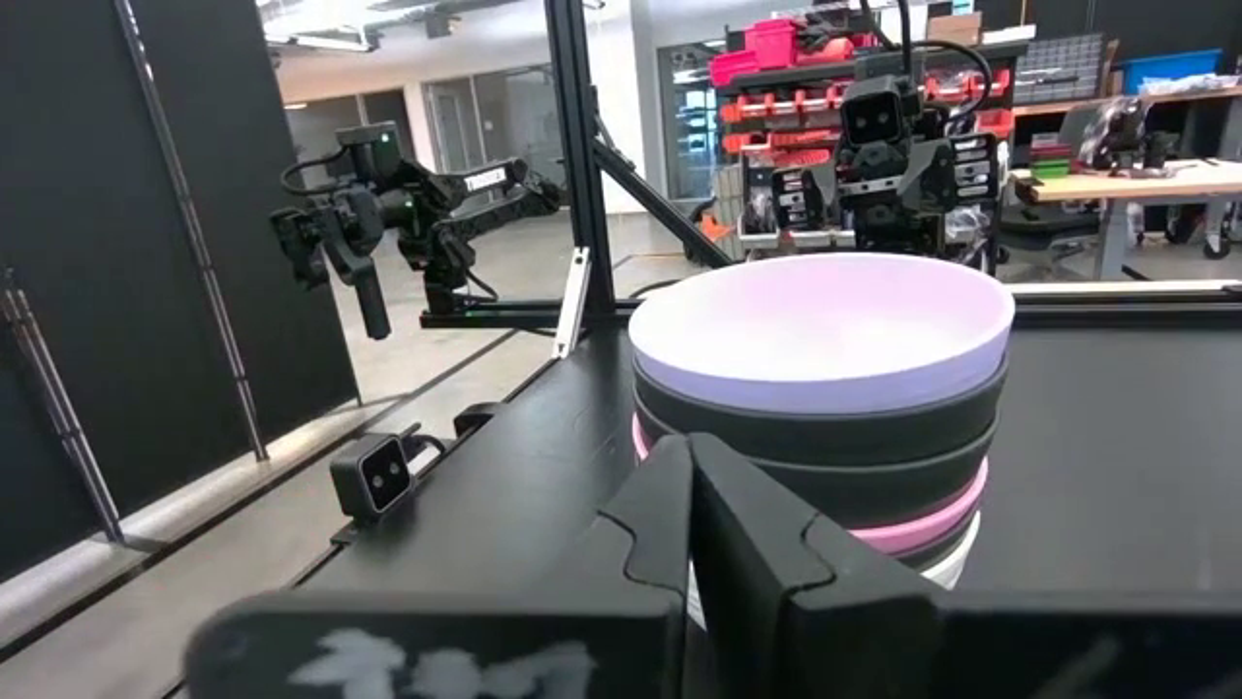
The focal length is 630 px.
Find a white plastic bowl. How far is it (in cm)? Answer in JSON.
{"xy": [864, 331], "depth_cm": 30.6}
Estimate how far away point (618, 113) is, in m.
5.20
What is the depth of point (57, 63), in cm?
174.3
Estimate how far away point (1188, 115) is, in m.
3.65
